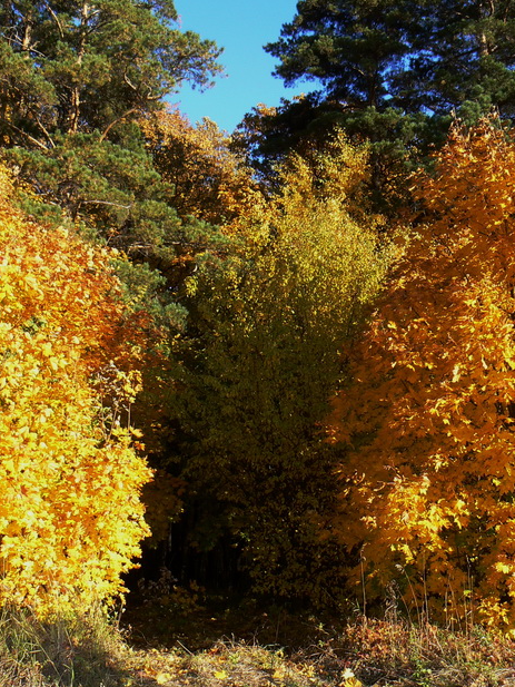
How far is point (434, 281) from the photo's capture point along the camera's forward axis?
863 centimetres

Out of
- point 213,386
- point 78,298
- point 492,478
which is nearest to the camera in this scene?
point 492,478

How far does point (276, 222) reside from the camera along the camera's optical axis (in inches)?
727

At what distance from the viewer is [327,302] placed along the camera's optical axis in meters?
13.8

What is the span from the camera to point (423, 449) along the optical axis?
8006 millimetres

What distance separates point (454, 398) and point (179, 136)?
2243cm

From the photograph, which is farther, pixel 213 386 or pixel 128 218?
pixel 128 218

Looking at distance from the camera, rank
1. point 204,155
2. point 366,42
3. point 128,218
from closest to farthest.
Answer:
point 128,218
point 366,42
point 204,155

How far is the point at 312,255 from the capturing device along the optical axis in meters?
14.9

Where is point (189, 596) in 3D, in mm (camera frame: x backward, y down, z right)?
(-15848, 5775, -1548)

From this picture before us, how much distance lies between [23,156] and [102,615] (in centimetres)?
1134

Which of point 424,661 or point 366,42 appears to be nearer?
point 424,661

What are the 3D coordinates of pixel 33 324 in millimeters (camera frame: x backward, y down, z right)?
(-9444, -262, -3057)

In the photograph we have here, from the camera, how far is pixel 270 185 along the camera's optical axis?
2629 cm

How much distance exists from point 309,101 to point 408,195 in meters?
7.24

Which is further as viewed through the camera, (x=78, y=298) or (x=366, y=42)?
(x=366, y=42)

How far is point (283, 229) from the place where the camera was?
58.5 feet

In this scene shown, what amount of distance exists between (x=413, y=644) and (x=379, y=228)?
54.7ft

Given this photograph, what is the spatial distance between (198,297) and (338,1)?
1468 cm

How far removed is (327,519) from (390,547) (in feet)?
14.0

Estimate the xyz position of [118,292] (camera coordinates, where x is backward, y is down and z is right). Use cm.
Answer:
(-1414, -106, -286)

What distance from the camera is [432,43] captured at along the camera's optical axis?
22.9 m

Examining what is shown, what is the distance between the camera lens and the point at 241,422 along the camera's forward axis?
13.4 meters
